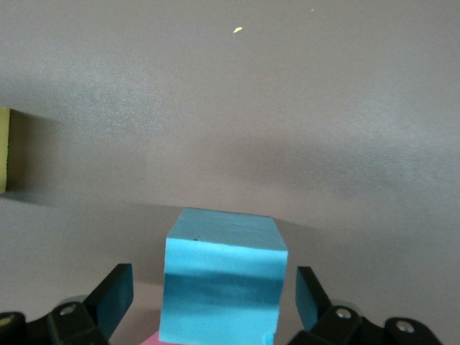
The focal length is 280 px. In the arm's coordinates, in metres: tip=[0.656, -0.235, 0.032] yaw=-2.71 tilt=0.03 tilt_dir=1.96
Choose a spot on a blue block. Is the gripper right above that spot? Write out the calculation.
Blue block: at (221, 284)
Where the gripper would land: (214, 280)
Gap right in the picture ≈ 0.005 m
Gap up in the picture ≈ 0.009 m
Picture right, in the arm's axes = (cos(yaw), sin(yaw)) = (cos(-2.71), sin(-2.71)) = (-0.908, -0.418)
Picture up, in the arm's axes = (-sin(yaw), cos(yaw)) = (0.418, -0.908)
Move = gap right × picture right + gap up × picture up = 0.005 × (-0.908, -0.418) + 0.009 × (0.418, -0.908) = (-0.001, -0.010) m
New position = tip + move = (0.656, -0.235) + (-0.001, -0.010) = (0.655, -0.245) m
Distance to move = √((-0.001)² + (-0.010)²) = 0.010 m
Lined up (within 0.02 m)? 0.010 < 0.02, so yes
